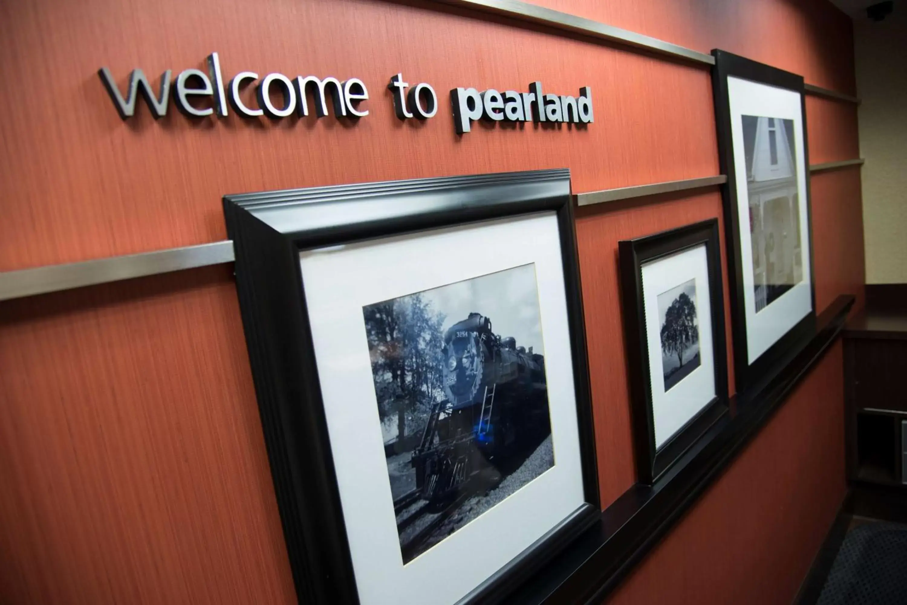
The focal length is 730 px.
Prompt: How long is the framed building photograph at (764, 213) in actual size?
a: 83 centimeters
b: 44 centimeters
Response: a

Prompt: How long is the black picture frame at (731, 223) in actual size?
a: 80 centimeters
b: 50 centimeters
Response: a

Prompt: Need the closer of the metal wall trim strip at (644, 190) and the framed building photograph at (764, 213) to the camera.
a: the framed building photograph
b: the metal wall trim strip
Response: b

Prompt: Give me the range from the camera to the black picture frame at (731, 223).
a: 173 centimeters
b: 447 centimeters
c: 278 centimeters
Response: a

